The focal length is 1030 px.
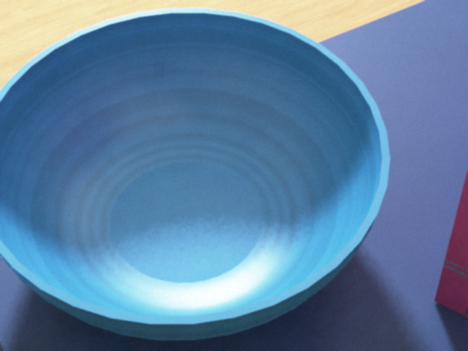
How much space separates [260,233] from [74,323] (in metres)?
0.085

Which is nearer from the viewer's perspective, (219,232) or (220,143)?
(219,232)

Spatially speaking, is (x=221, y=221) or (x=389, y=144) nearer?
(x=221, y=221)

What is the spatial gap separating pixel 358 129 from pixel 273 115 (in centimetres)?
4.8

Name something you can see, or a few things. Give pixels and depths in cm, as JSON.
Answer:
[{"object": "bowl", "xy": [186, 172], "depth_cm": 45.5}]

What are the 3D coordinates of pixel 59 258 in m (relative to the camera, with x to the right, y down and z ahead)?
(-0.070, 0.033, 0.415)

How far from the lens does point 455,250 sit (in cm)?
38.5

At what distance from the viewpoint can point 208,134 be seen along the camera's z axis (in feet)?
1.528

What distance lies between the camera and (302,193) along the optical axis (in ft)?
1.445

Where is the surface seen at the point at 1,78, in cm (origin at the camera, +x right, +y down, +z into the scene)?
(-35.6, -14.9, 158.4)

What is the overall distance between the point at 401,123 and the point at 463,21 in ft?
0.264

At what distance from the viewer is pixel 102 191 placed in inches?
17.62

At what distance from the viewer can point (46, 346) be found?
404 mm

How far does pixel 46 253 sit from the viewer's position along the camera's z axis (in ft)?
1.353

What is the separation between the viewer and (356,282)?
422 mm

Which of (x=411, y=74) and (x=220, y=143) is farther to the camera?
(x=411, y=74)

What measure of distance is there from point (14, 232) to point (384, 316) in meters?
0.150

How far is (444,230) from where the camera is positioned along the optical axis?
17.26 inches
